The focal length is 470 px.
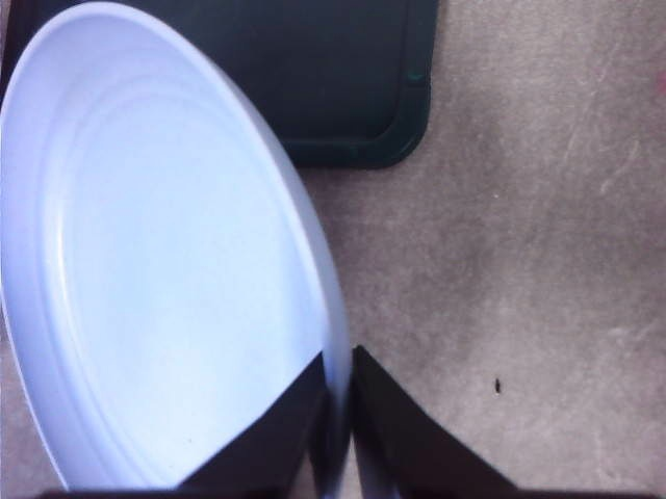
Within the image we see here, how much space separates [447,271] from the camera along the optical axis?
198 mm

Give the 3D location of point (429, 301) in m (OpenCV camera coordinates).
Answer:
(0.037, 0.023, 0.200)

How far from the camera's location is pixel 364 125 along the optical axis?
210mm

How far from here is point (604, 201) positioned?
0.18 metres

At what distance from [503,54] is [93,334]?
0.702 feet

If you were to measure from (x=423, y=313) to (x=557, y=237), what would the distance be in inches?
2.40

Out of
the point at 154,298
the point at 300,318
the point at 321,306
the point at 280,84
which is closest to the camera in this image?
the point at 321,306

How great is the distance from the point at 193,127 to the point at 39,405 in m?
0.15

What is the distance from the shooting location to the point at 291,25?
226mm

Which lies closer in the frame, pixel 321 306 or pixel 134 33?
pixel 321 306

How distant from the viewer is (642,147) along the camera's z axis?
0.581ft

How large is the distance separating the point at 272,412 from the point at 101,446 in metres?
0.16

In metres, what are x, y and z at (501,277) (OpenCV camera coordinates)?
(0.064, 0.012, 0.191)

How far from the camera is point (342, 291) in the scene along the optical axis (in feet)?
0.70

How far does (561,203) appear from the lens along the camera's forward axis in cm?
18.5

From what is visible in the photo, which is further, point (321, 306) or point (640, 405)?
point (640, 405)

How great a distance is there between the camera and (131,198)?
0.582ft

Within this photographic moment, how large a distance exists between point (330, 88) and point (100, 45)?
10.1cm

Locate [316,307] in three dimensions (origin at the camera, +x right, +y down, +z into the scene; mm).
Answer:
(-5, 12, 95)

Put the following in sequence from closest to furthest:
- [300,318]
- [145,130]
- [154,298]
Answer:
1. [300,318]
2. [145,130]
3. [154,298]

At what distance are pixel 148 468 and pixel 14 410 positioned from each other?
141 millimetres

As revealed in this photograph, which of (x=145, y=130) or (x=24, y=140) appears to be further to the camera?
(x=24, y=140)

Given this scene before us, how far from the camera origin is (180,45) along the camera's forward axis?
109 mm
